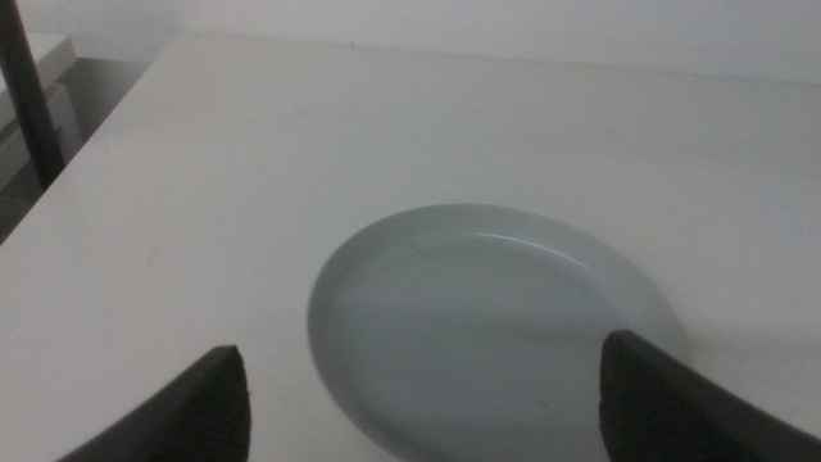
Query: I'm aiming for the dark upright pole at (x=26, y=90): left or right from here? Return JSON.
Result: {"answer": "left"}
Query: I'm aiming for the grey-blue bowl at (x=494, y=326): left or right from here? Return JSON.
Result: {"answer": "right"}
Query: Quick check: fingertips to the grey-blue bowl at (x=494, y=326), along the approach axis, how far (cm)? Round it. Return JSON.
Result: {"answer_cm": 16}
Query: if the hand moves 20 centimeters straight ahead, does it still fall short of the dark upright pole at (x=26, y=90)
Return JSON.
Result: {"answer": true}
